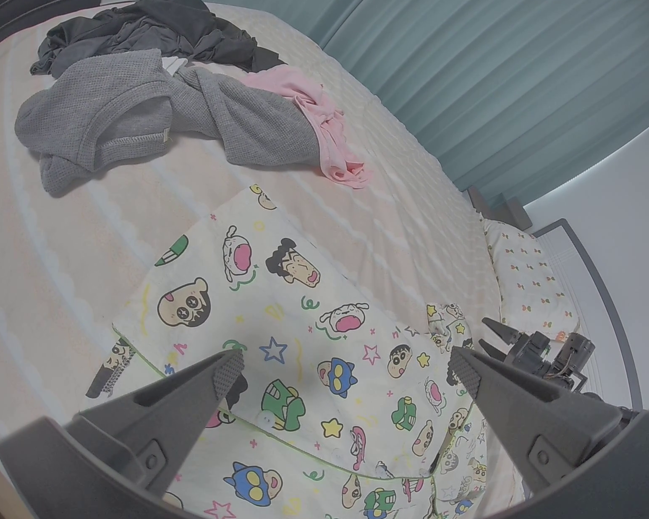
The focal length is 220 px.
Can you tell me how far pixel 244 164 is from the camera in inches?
10.97

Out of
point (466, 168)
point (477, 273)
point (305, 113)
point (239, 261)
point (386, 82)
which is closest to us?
point (239, 261)

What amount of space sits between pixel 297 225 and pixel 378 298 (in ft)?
0.516

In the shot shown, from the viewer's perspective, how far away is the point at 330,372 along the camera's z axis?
22.4 cm

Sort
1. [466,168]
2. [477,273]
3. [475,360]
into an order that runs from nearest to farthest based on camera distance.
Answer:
[475,360] → [477,273] → [466,168]

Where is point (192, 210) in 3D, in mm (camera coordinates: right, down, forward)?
(-146, -52, 218)

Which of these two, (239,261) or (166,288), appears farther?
(239,261)

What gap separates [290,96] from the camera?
0.305 metres

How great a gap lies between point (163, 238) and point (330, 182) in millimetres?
276

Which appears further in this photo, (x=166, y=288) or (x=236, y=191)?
(x=236, y=191)

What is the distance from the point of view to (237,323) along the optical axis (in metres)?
0.191

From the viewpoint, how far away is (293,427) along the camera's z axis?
17.5cm

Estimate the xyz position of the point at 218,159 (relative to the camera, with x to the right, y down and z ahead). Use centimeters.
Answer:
(-14.4, -13.2, 26.1)

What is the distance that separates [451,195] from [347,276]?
0.838 m

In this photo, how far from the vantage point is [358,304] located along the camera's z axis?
10.21 inches

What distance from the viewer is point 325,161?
329 mm

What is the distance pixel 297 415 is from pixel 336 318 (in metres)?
0.110

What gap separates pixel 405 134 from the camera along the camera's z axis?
85.1cm

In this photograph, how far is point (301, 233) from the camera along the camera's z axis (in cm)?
28.1

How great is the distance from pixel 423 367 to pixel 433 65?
136.1cm

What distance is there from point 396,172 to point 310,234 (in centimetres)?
41.4

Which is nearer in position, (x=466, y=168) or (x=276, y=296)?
(x=276, y=296)

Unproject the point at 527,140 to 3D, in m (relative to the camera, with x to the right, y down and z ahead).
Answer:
(1.234, -0.726, 0.872)
